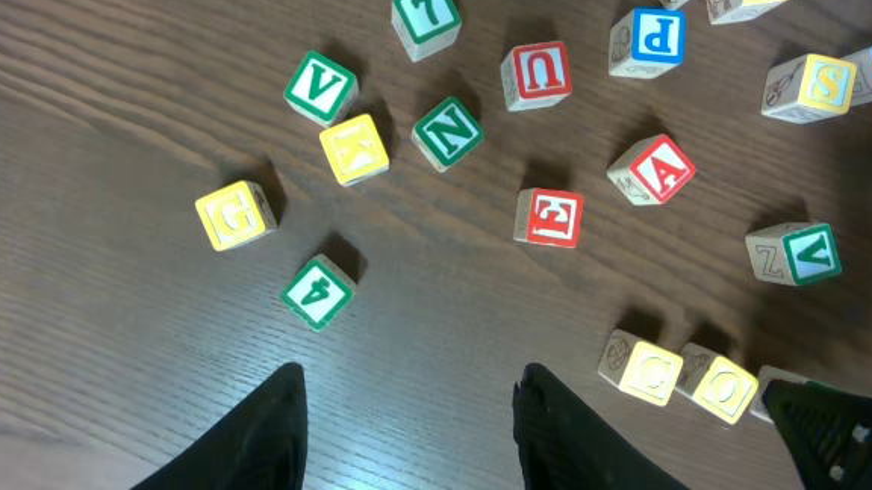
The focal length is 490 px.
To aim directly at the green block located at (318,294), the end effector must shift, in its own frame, down.
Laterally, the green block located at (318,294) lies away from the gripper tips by 1.9 inches left.
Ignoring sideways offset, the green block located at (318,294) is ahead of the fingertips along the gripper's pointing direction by 5.9 inches.
